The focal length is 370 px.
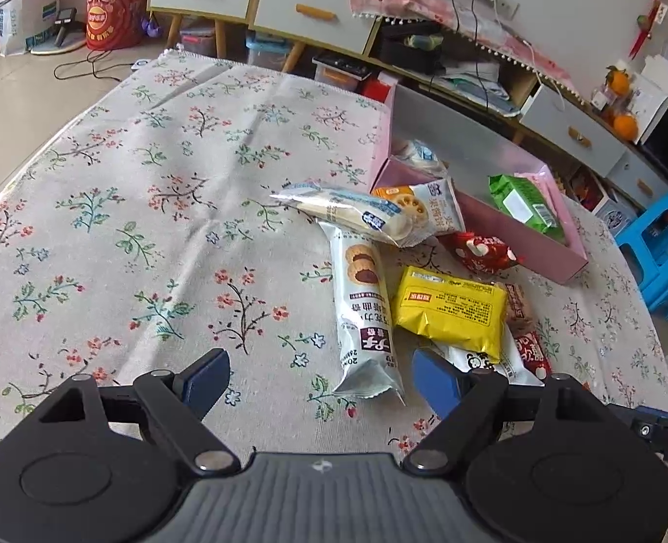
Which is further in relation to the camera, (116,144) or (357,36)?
(357,36)

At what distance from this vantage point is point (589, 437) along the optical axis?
58mm

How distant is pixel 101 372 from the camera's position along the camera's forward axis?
164mm

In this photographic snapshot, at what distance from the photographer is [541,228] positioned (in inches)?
13.09

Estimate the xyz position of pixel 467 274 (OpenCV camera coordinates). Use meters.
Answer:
(0.115, 0.003, 0.300)

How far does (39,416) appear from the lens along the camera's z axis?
2.39 inches

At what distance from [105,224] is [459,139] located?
0.422 metres

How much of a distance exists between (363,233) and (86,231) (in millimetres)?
197

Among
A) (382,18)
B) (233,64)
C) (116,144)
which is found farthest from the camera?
(382,18)

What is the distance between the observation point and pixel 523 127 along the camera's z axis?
1048 millimetres

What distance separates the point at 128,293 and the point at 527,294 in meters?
0.337

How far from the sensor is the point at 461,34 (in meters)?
0.871

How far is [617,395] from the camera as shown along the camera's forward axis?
10.88 inches

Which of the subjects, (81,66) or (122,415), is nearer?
(122,415)

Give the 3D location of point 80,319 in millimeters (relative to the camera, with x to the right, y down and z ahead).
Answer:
(-149, 29, 176)

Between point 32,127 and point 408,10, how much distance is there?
3.693ft

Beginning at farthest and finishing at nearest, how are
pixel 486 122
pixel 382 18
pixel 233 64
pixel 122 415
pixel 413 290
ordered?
pixel 486 122 → pixel 382 18 → pixel 233 64 → pixel 413 290 → pixel 122 415

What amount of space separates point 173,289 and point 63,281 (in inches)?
3.01

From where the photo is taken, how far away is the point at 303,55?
1041 mm

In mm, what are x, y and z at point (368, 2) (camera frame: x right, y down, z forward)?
(108, -774, 834)

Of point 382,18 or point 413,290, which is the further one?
point 382,18

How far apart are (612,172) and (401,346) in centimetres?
141.0

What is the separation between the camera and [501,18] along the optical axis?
0.986m
